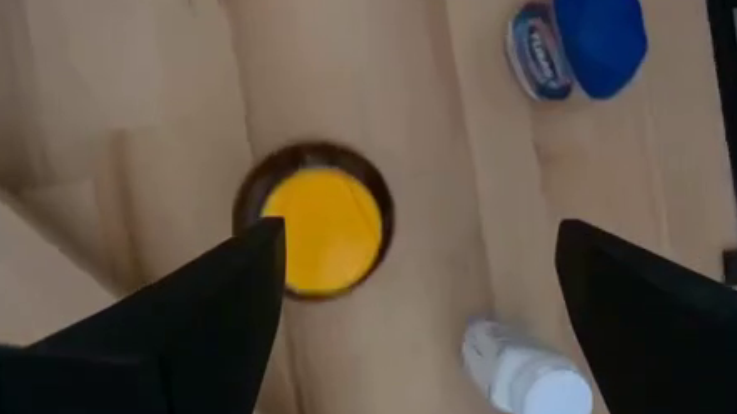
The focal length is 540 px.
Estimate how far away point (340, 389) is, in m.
0.343
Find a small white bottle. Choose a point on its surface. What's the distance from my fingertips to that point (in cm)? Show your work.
Where the fingertips would meet: pixel (432, 247), depth ≈ 11.0 cm
Small white bottle: pixel (532, 383), depth ≈ 28.2 cm
Ahead = object depth − fingertip depth = 28.2 − 11.0 = 17.2 cm
Right of the fingertips ≈ 6.9 cm
Down from the fingertips ≈ 10.1 cm
Straight-line distance = √(ahead² + right² + down²) = √(17.2² + 6.9² + 10.1²) = 21.1 cm
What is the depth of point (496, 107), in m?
0.362
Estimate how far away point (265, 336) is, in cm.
9.1
